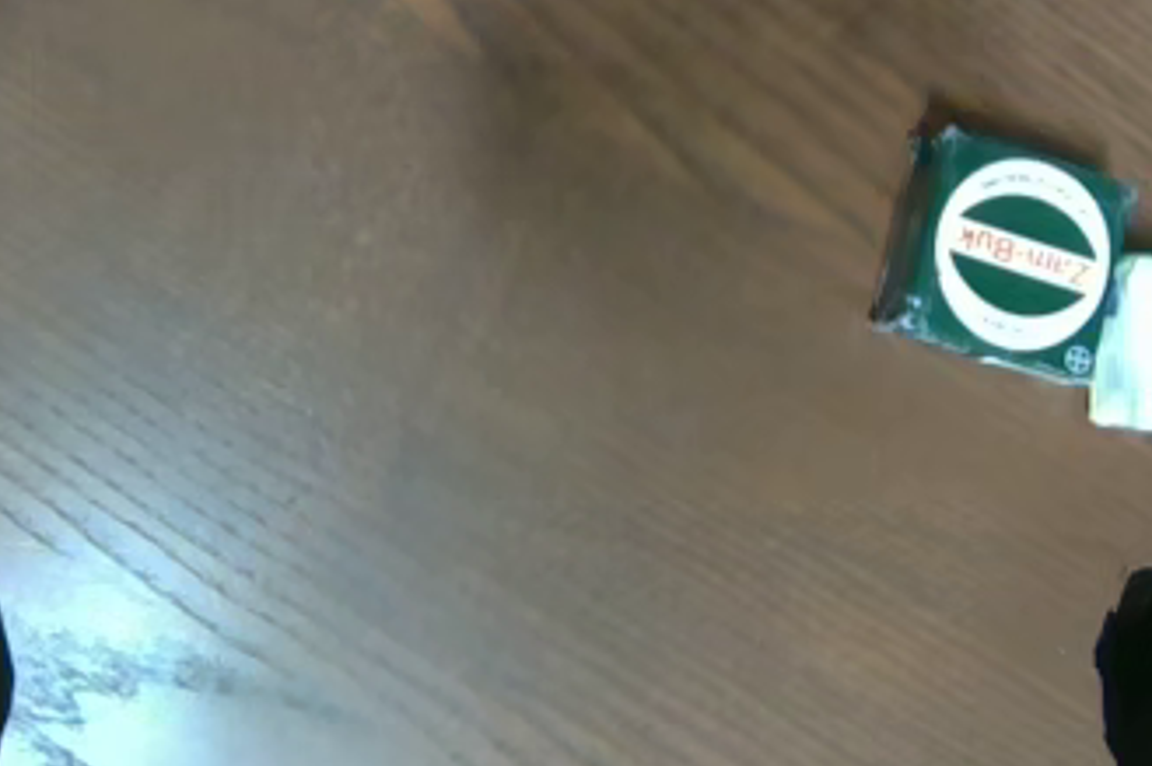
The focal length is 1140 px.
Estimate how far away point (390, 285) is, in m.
0.329
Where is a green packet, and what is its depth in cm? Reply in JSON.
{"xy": [1006, 236], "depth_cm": 33.0}
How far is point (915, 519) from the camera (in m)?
0.347
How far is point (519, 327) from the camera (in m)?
0.334
